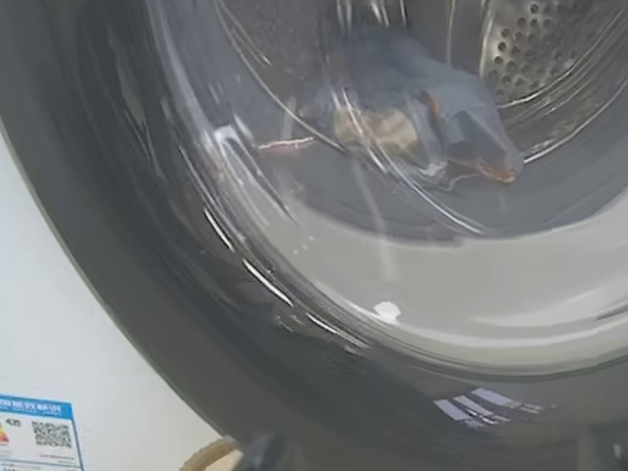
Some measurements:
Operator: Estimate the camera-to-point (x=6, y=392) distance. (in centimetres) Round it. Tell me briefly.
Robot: 53 centimetres.
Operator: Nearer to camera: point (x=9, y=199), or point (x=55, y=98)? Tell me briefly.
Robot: The nearer one is point (x=55, y=98).
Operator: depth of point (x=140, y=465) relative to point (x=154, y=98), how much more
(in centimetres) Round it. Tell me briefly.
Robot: Around 16 centimetres, I think.
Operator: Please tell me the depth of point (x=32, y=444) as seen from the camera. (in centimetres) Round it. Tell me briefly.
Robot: I'd say 56 centimetres.
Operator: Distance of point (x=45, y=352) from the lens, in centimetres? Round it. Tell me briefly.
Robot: About 51 centimetres.
